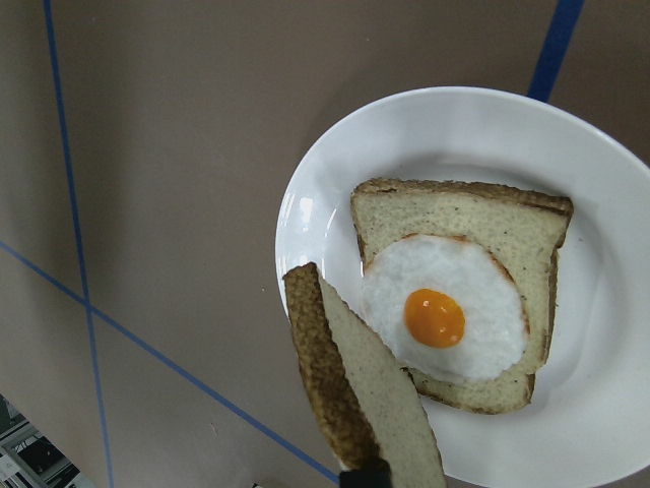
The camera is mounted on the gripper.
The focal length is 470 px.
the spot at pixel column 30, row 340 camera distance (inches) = 27.3
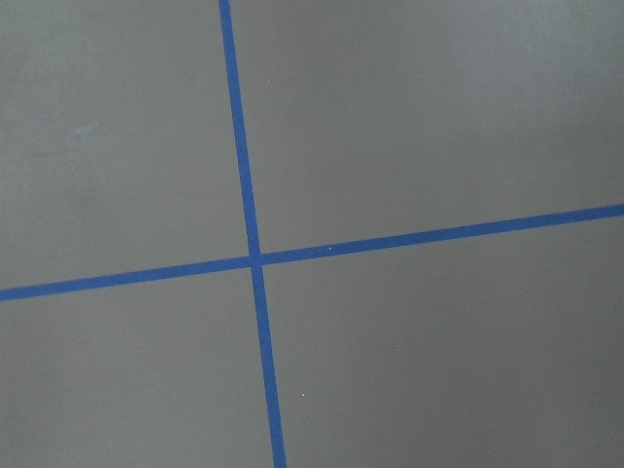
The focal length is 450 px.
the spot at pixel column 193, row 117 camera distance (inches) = 16.0
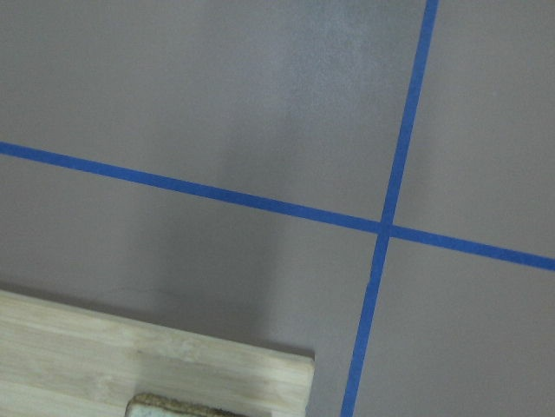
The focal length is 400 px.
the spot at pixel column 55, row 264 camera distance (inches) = 13.5
